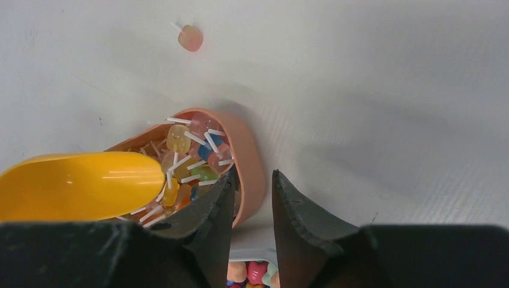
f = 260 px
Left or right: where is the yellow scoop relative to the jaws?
Left.
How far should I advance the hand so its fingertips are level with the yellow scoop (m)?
0.027 m.
